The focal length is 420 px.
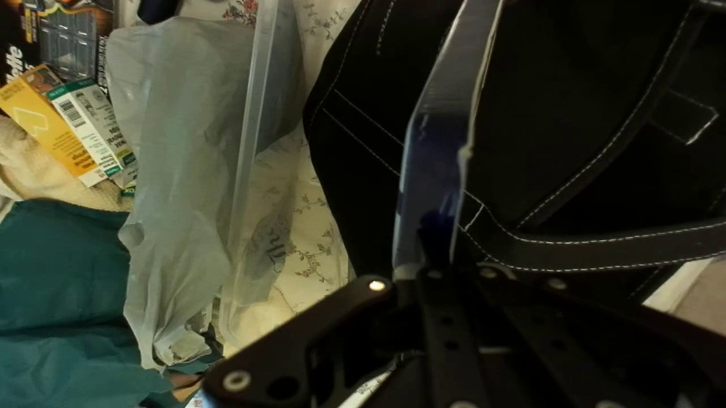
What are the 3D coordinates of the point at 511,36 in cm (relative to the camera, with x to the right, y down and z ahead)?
(10.4, -12.2, 29.7)

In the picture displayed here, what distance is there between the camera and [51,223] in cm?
48.2

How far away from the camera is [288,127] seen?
1.724 ft

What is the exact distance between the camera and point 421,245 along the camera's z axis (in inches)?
5.61

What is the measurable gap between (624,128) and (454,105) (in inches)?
8.77

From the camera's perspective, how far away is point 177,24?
36.9cm

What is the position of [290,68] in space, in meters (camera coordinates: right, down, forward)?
(-0.061, -0.112, 0.333)

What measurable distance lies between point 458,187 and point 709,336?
0.070m

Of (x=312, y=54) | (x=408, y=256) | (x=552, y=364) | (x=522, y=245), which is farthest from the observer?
(x=312, y=54)

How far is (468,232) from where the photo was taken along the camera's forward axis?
31.6 cm

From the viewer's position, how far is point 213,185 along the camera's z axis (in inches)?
11.16

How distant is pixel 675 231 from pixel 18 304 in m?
0.571

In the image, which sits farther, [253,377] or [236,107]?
[236,107]

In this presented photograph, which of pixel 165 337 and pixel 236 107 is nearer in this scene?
pixel 165 337

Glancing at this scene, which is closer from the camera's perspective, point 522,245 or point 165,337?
point 165,337

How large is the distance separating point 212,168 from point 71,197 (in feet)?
1.071

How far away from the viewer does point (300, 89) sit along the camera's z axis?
0.513m

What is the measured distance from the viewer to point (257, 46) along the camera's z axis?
238mm

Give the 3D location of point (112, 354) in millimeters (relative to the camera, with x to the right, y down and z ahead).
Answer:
(-246, 142, 403)

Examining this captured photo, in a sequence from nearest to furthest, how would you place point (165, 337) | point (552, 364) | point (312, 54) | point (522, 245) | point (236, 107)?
point (552, 364)
point (165, 337)
point (522, 245)
point (236, 107)
point (312, 54)

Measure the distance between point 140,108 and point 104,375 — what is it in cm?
27.7

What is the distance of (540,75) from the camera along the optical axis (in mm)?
300
